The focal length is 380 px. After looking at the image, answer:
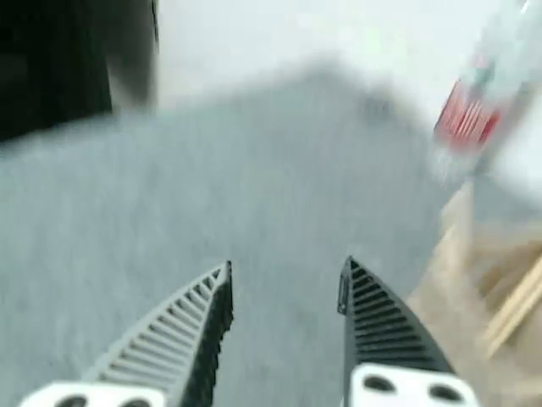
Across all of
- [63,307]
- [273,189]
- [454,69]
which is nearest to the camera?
[63,307]

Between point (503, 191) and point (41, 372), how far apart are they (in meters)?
0.481

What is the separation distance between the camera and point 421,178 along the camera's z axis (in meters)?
0.422

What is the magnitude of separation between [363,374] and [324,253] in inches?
9.63

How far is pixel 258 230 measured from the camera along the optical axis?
12.44 inches

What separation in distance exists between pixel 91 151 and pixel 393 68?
1.405 ft

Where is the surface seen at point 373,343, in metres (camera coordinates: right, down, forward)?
(0.026, 0.033, 0.089)

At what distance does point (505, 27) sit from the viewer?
40.4 cm

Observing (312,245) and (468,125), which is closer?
(312,245)

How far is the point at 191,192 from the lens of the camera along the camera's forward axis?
1.061 ft

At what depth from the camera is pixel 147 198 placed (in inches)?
12.10

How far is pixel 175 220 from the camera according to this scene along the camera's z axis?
0.301 m

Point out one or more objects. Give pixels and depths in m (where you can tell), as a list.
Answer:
- bottle (482,111): 0.440 m
- basket (500,288)

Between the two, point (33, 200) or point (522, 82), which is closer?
point (33, 200)

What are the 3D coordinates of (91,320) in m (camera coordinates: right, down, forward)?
(-0.106, 0.075, 0.240)

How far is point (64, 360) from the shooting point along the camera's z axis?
22.3 cm

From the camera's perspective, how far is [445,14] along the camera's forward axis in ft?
1.590

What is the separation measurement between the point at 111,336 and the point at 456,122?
431 millimetres
